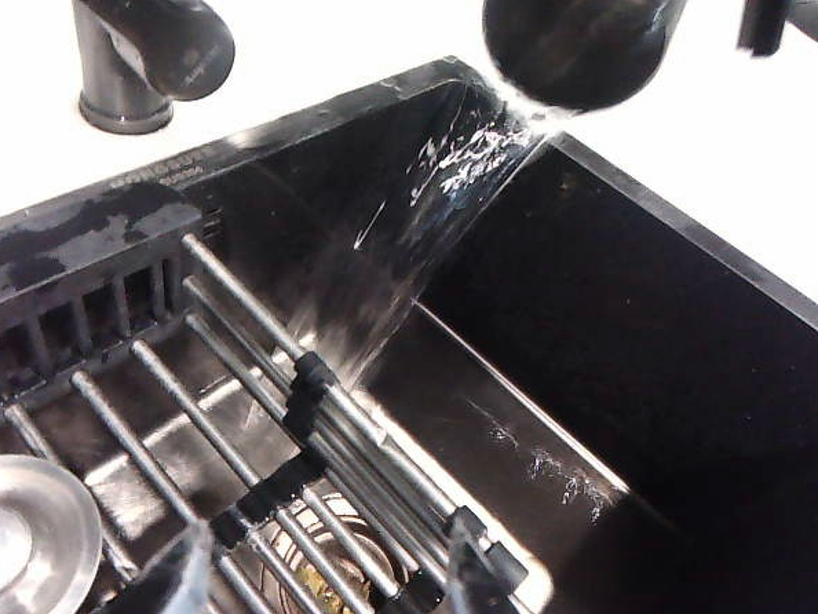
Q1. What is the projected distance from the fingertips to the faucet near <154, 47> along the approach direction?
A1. 20.2cm.

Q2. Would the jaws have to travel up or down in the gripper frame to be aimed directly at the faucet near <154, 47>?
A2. Up.

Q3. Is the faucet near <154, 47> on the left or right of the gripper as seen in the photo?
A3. Left.

